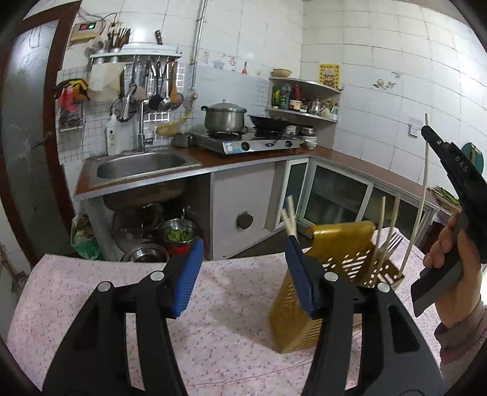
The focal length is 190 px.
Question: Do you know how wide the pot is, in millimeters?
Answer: Around 236 millimeters, I'd say.

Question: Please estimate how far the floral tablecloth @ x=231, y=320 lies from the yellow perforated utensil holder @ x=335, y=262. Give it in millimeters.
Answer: Roughly 172 millimeters in a straight line.

